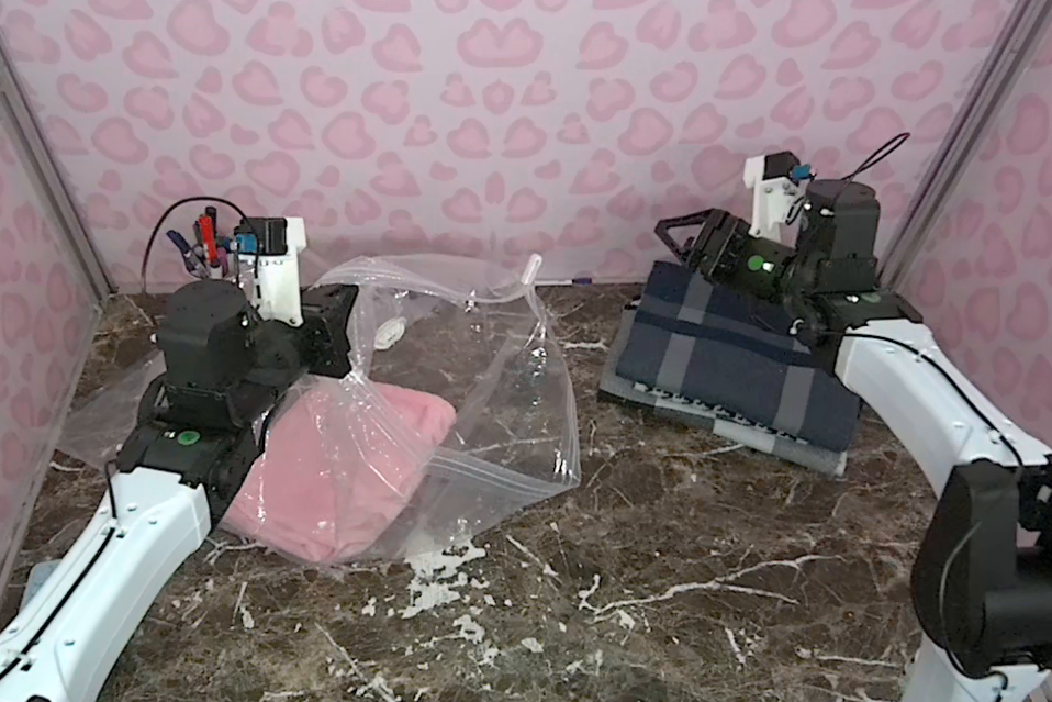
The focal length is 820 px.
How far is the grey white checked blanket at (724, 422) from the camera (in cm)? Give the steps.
Physical span ≈ 31.5 cm
Opposite edges: (602, 377), (847, 466)
Span in the image = √((847 - 602)² + (466 - 377)²) = 261 px
Depth = focal length × physical span / span in the image = 820 × 31.5 / 261 = 99.0 cm
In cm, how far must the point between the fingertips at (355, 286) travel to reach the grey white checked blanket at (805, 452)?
60.9
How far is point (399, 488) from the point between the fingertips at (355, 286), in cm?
19.6
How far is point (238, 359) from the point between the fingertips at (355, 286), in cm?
19.7
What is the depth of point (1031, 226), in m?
0.981
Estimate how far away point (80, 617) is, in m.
0.469
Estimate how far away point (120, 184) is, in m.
1.132
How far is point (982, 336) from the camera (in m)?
1.075
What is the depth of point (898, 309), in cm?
68.5
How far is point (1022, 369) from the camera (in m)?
1.002
